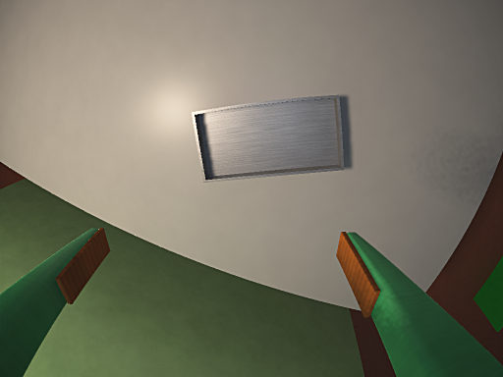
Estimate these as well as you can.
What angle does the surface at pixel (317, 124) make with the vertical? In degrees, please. 90
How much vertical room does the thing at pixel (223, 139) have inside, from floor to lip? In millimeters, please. 22
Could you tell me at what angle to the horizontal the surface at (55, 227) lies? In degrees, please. 90
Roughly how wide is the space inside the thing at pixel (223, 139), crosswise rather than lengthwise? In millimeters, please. 111
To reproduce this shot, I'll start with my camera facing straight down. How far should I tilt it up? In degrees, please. 20
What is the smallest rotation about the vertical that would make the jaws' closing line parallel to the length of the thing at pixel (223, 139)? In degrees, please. 8
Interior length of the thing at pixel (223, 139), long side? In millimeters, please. 225
